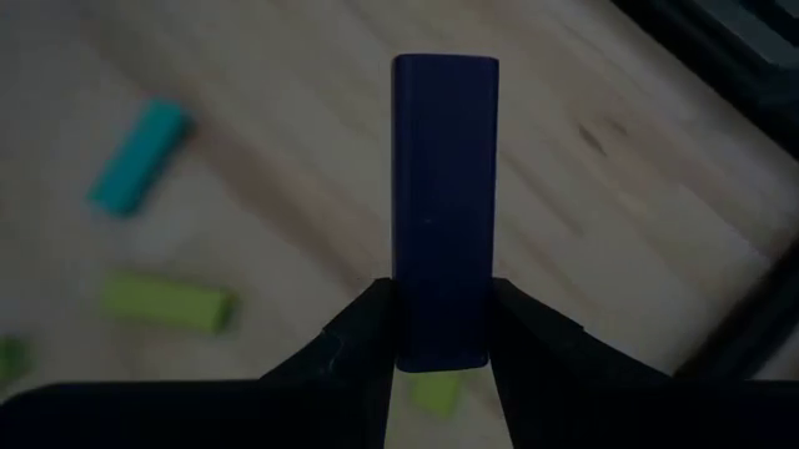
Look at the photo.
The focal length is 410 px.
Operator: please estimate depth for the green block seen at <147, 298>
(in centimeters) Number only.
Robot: 24.0
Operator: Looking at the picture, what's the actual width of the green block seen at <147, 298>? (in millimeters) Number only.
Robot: 26
